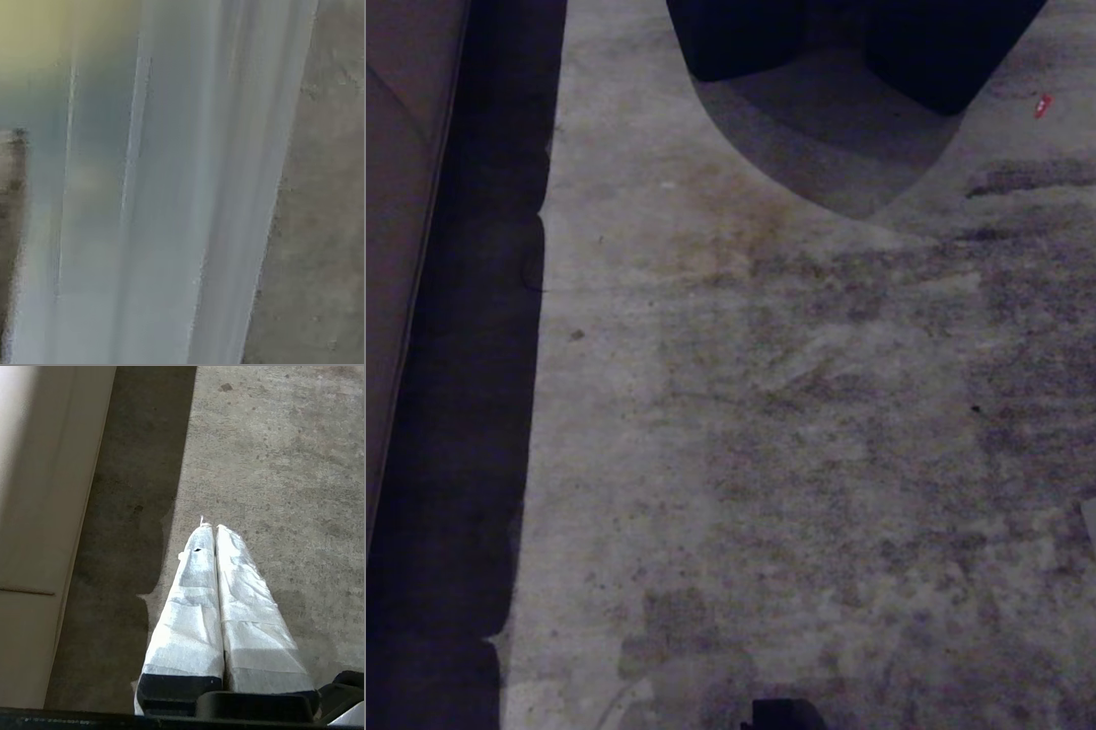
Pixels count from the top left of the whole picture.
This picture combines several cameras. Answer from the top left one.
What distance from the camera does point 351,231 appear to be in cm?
28.6

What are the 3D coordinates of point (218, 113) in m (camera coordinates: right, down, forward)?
(0.012, -0.023, 0.253)

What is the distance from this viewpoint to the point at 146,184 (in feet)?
0.85

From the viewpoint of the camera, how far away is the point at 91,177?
0.26 meters

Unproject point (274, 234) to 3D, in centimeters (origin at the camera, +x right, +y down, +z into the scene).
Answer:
(3.5, 2.0, 28.1)

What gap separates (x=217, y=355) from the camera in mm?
303

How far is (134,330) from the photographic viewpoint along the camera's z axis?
291mm

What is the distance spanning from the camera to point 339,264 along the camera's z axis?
0.29m

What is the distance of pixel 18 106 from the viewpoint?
0.24 meters

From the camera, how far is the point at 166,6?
23.3cm

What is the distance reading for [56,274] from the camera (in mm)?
271

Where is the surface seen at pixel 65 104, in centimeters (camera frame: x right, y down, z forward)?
(-3.9, -2.5, 24.2)
